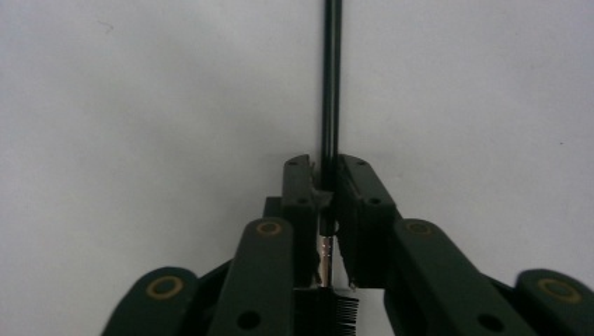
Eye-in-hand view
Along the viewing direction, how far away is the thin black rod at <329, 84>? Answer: 10.0 centimetres.
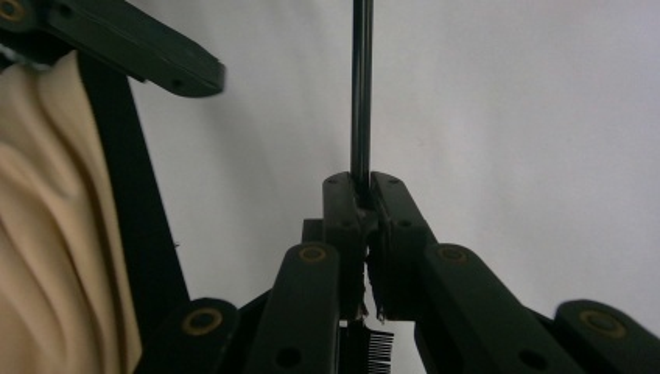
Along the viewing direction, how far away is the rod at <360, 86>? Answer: 11.3 centimetres.
